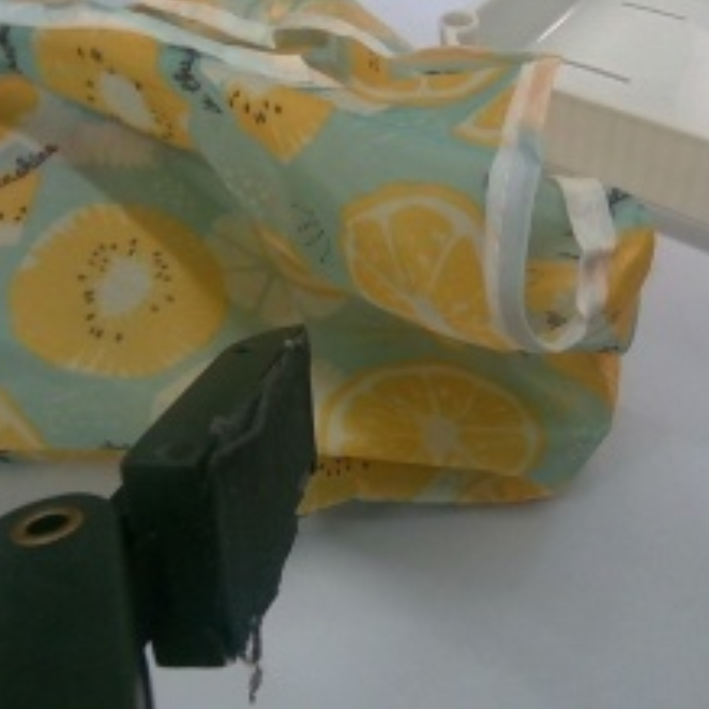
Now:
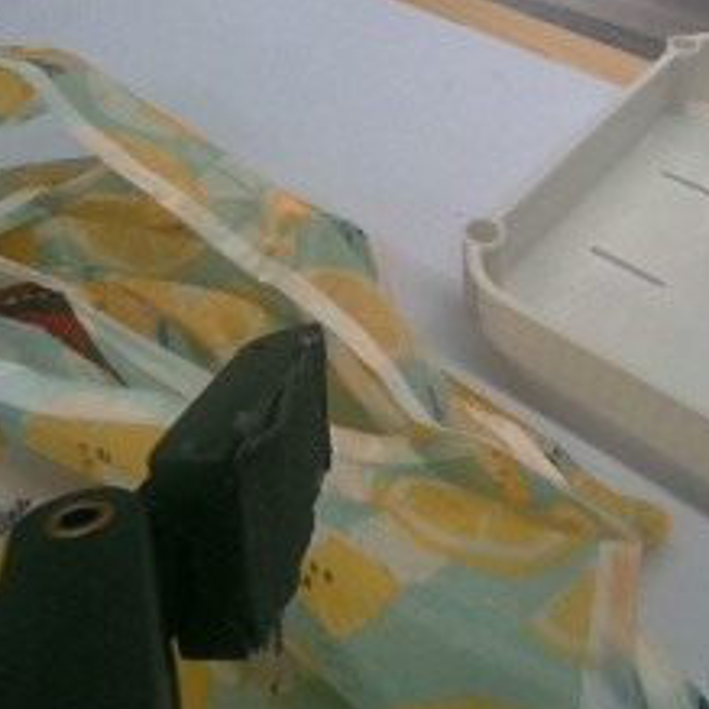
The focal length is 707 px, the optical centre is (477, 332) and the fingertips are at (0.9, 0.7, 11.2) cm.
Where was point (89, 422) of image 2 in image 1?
[85, 30]
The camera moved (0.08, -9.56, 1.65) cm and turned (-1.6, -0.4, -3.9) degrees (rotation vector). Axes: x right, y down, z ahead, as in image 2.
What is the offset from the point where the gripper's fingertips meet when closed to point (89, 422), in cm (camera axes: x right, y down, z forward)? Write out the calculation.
Same point in image 1: (85, 30)
Lens distortion: small
Without the rotation = (85, 30) rotated by (1.6, 0.4, 3.9) degrees = (109, -19)
Disparity in y = -19 - 422 = -441 px
Pixels from centre = -19 - 332 = -351 px
Depth = (focal length * move down - pixels from centre * move ahead) / disparity = (707 * (-9.56) - (-351) * 1.65) / (-441) = (-6758.92 - (-579.15)) / (-441) = -6179.77 / (-441) = 14.0 cm
Right of the camera = (x - centre x) * depth / focal length = (89 - 477) * 14.0 / 707 = -7.7 cm
Down from the camera = (y - centre y) * depth / focal length = (422 - 332) * 14.0 / 707 = 1.8 cm
From the fingertips = (right, down, depth) - fingertips = (-7.7, 1.8, 14.0) - (0.9, 0.7, 11.2) = (-8.6, 1.1, 2.8) cm
Would the fingertips close on that exact spot? no
